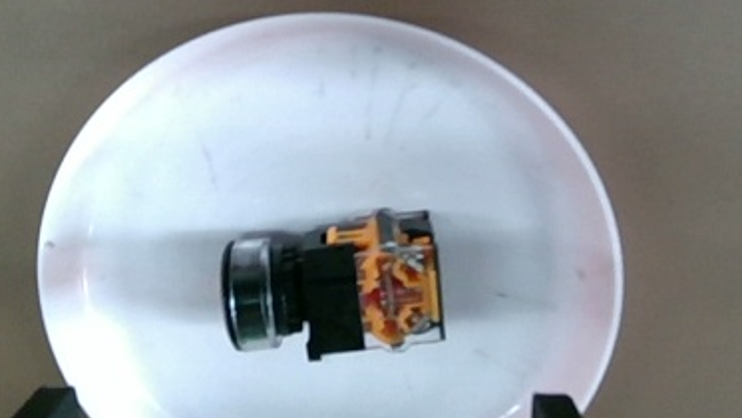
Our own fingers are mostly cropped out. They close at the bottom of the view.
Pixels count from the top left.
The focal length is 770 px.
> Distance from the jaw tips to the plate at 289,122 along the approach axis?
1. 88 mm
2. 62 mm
1
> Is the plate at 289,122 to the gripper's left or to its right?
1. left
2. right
1
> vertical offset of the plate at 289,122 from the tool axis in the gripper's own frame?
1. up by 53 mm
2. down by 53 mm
1
